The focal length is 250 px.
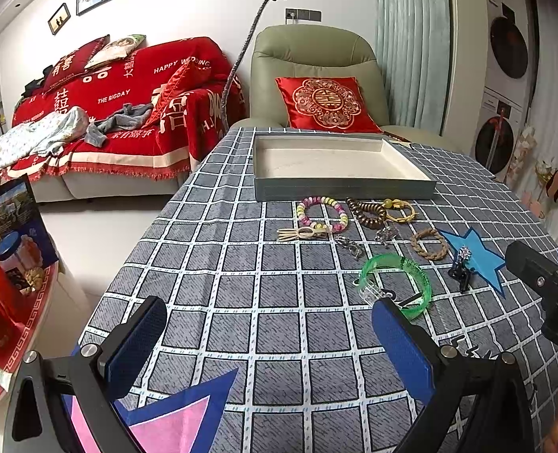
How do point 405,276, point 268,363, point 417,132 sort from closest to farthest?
point 268,363 → point 405,276 → point 417,132

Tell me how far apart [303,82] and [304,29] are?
1.357 ft

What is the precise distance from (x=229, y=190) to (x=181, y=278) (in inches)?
6.77

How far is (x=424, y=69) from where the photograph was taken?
2.949 feet

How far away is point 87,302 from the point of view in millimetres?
625

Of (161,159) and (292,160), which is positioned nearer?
(292,160)

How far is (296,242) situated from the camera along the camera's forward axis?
268mm

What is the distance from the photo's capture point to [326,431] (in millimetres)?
116

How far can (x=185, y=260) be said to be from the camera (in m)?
0.244

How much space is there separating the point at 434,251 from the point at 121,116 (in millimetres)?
1377

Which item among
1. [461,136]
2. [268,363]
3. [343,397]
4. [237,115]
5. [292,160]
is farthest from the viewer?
[237,115]

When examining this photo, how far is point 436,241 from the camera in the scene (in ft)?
0.893

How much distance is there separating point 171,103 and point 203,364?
99.4 centimetres

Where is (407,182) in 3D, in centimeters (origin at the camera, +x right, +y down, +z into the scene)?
(19.3, -6.6, 32.9)

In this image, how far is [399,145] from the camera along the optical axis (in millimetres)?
587

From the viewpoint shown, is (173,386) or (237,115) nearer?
(173,386)

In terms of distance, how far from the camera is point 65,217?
1189 mm

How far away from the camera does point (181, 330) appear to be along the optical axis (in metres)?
0.178

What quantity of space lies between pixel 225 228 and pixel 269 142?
26.8cm

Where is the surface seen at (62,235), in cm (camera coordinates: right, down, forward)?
(-130.8, 5.0, 105.7)

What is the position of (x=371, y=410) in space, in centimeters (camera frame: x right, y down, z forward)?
(6.5, 12.7, 12.6)

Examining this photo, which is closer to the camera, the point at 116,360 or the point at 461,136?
the point at 116,360

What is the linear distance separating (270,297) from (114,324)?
0.474 feet
